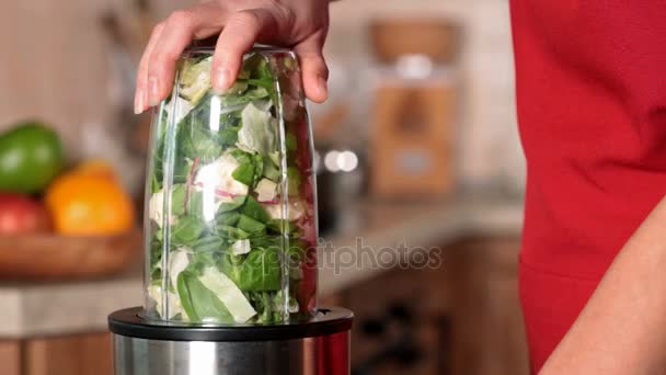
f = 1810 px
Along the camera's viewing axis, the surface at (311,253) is 38.3 inches out.
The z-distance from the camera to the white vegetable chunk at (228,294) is 36.4 inches.
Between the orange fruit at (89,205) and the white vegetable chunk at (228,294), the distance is 35.7 inches.
